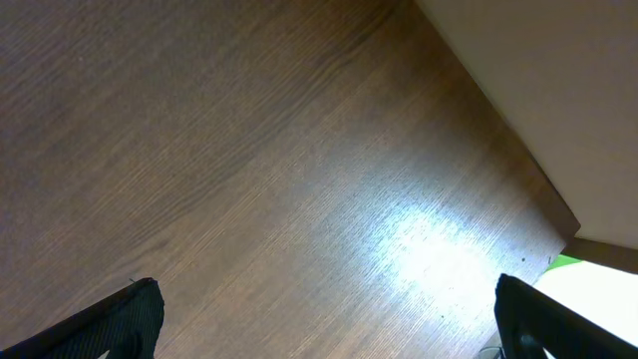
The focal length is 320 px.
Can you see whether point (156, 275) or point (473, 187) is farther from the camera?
My answer is point (473, 187).
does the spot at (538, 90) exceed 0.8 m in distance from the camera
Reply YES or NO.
NO
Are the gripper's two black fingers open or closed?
Open, spread wide apart
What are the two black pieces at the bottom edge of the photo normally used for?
Gripping and holding objects
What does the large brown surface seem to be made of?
It seems to be made of wood or a wood-look laminate.
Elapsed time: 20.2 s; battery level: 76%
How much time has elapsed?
The elapsed time is 20.2 s.
